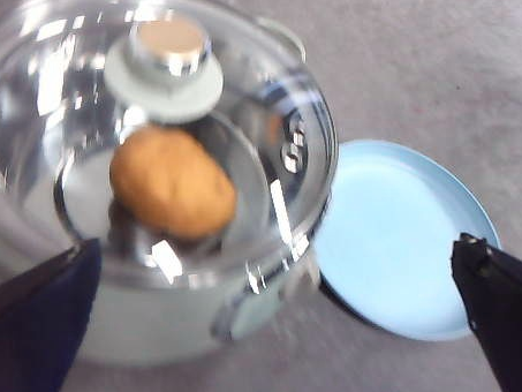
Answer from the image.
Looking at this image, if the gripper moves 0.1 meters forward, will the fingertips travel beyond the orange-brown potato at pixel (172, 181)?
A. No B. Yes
A
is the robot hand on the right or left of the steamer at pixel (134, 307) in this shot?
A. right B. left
A
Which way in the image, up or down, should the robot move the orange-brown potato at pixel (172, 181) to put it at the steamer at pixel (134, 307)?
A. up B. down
B
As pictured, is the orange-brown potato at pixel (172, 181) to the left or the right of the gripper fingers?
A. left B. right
A
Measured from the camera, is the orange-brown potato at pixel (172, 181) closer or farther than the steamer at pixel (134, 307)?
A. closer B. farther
B
